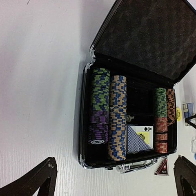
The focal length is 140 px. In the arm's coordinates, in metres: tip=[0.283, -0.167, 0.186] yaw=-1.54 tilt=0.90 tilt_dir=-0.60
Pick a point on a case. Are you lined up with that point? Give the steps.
Case: at (85, 163)
Where the gripper would land if lowered vertically: (58, 142)
Error right in the picture ≈ 0.041 m
Error up in the picture ≈ -0.035 m
Picture right, in the arm's axes = (cos(yaw), sin(yaw)) = (cos(-1.54), sin(-1.54)) = (0.031, -1.000)
Picture up, in the arm's axes = (-sin(yaw), cos(yaw)) = (1.000, 0.031)
Move = error right × picture right + error up × picture up = 0.041 × (0.031, -1.000) + (-0.035) × (1.000, 0.031) = (-0.034, -0.042) m
Target = tip + move = (0.283, -0.167) + (-0.034, -0.042) = (0.249, -0.209) m
Distance to move = √((-0.034)² + (-0.042)²) = 0.054 m
Lined up (within 0.02 m)? 0.054 ≥ 0.02, so no
